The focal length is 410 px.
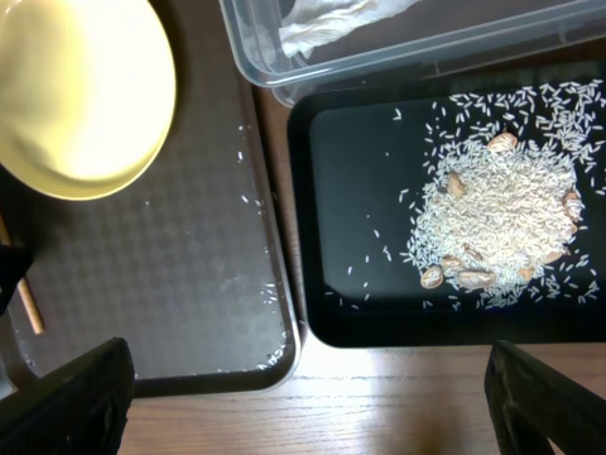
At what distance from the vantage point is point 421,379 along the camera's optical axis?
1.143 feet

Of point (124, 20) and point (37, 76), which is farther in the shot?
point (37, 76)

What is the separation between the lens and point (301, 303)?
0.35 meters

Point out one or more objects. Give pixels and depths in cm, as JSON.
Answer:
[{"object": "plate", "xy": [70, 94], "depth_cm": 33.8}]

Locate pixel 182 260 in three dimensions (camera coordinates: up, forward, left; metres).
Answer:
(-0.029, 0.357, 0.105)

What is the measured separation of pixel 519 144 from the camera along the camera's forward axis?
11.56 inches

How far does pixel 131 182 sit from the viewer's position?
1.138 ft

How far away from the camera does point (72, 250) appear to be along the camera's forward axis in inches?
14.61

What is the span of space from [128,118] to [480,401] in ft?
1.24

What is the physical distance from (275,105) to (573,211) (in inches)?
9.27

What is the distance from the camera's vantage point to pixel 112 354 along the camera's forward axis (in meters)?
0.09

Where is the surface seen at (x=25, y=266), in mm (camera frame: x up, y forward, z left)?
(-35, 369, 251)

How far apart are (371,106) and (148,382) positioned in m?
0.32

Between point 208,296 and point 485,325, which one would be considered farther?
point 208,296

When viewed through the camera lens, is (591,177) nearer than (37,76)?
Yes

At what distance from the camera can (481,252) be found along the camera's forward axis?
31.4 centimetres

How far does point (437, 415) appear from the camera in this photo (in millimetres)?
353

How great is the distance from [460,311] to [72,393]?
303 mm
